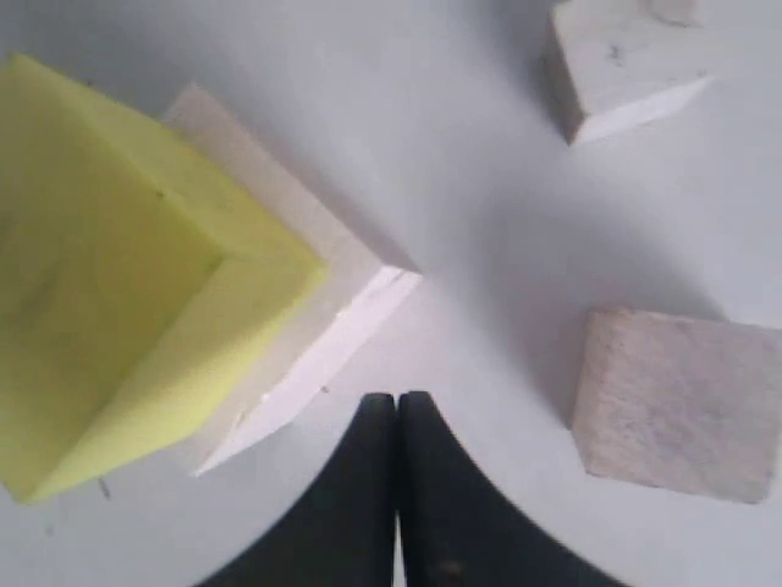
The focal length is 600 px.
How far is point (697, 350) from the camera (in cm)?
17.2
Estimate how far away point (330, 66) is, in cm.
25.2
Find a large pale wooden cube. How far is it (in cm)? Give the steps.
Location: (677, 404)
Edges: (667, 488), (693, 319)
Size in the image = √((693 − 667)² + (488 − 319)²) = 171 px
True size ≈ 4.9 cm
Depth = focal length × true size ÷ size in the image = 600 × 4.9 ÷ 171 = 17.2 cm
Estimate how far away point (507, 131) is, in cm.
23.6
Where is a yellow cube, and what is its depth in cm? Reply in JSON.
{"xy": [150, 280], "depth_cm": 10.9}
